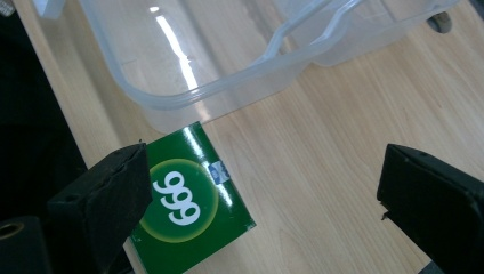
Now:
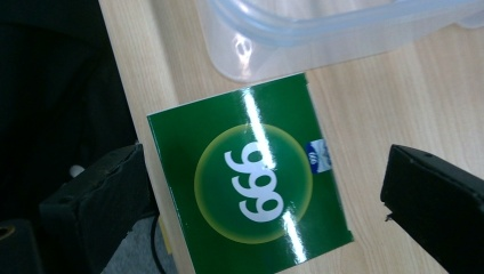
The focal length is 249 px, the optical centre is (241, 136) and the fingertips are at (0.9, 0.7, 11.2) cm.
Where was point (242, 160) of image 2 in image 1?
[165, 185]
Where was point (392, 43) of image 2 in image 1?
[281, 85]
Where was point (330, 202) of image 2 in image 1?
[233, 202]
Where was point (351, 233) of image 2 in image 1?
[253, 220]
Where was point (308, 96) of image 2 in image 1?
[205, 134]
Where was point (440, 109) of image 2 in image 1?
[329, 123]
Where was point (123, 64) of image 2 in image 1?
[80, 139]
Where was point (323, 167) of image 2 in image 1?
[223, 178]
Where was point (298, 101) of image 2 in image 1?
[198, 139]
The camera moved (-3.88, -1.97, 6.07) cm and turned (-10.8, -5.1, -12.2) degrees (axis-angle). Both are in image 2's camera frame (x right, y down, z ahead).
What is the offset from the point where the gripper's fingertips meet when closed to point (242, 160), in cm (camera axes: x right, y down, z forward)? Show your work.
Match in image 1: (165, 185)
Lens distortion: small
With the camera's turn undone = (165, 185) rotated by (10.8, 5.1, 12.2) degrees = (186, 123)
Parallax in x = 186 − 242 = -56 px
Pixels from centre = 186 − 241 = -55 px
Depth = (focal length × move right − pixels from centre × move ahead) ÷ parallax = (249 × (-3.88) − (-55) × 6.07) ÷ (-56) = (-966.12 − (-333.85)) ÷ (-56) = -632.27 ÷ (-56) = 11.3 cm
Right of the camera = (x − centre x) × depth ÷ focal length = (242 − 241) × 11.3 ÷ 249 = 0.0 cm
Down from the camera = (y − centre y) × depth ÷ focal length = (160 − 136) × 11.3 ÷ 249 = 1.1 cm
Offset = (right, down, depth) − fingertips = (0.0, 1.1, 11.3) − (0.9, 0.7, 11.2) = (-0.9, 0.4, 0.1) cm
Between the fingers? yes
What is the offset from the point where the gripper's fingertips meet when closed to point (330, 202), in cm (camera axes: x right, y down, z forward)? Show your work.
Match in image 1: (233, 202)
Lens distortion: small
With the camera's turn undone = (233, 202) rotated by (10.8, 5.1, 12.2) degrees = (247, 153)
Parallax in x = 247 − 330 = -83 px
Pixels from centre = 247 − 241 = 6 px
Depth = (focal length × move right − pixels from centre × move ahead) ÷ parallax = (249 × (-3.88) − 6 × 6.07) ÷ (-83) = (-966.12 − 36.42) ÷ (-83) = -1002.54 ÷ (-83) = 12.1 cm
Right of the camera = (x − centre x) × depth ÷ focal length = (330 − 241) × 12.1 ÷ 249 = 4.3 cm
Down from the camera = (y − centre y) × depth ÷ focal length = (202 − 136) × 12.1 ÷ 249 = 3.2 cm
Offset = (right, down, depth) − fingertips = (4.3, 3.2, 12.1) − (0.9, 0.7, 11.2) = (3.4, 2.5, 0.9) cm
Between the fingers? no
